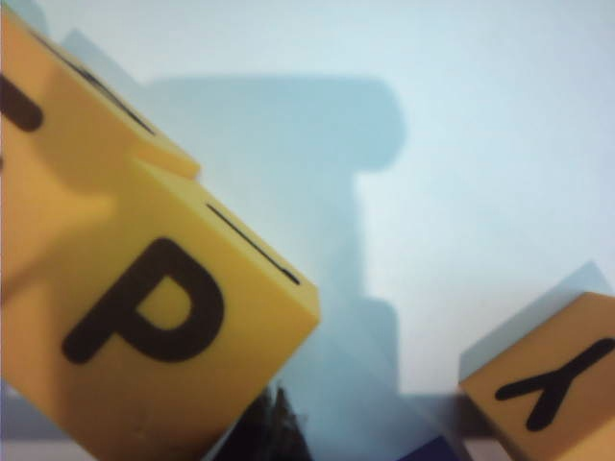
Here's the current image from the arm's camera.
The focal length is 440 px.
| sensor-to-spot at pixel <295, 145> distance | 14 centimeters |
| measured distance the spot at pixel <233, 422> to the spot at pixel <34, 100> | 7 centimeters |
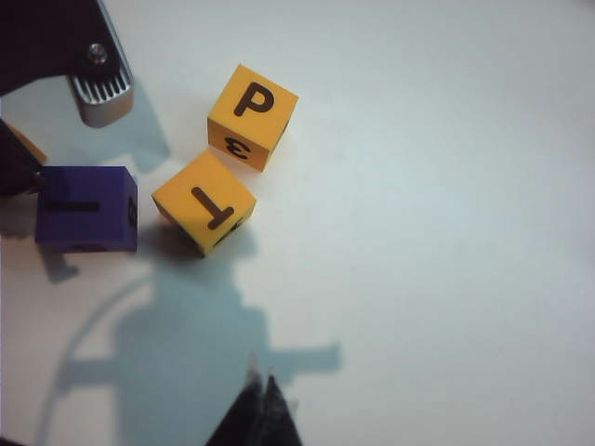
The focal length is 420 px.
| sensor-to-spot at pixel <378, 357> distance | 34 centimeters |
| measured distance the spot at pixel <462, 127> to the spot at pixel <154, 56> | 28 centimeters |
